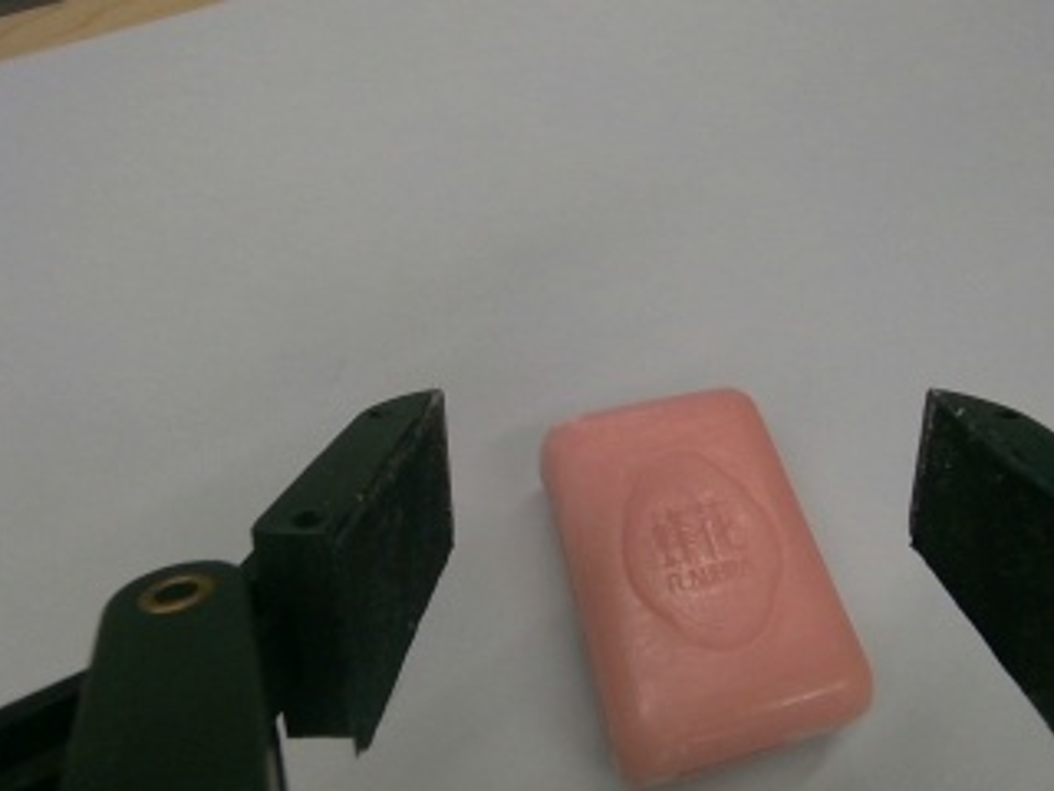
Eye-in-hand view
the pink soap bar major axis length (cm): 7.4
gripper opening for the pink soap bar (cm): 5.1
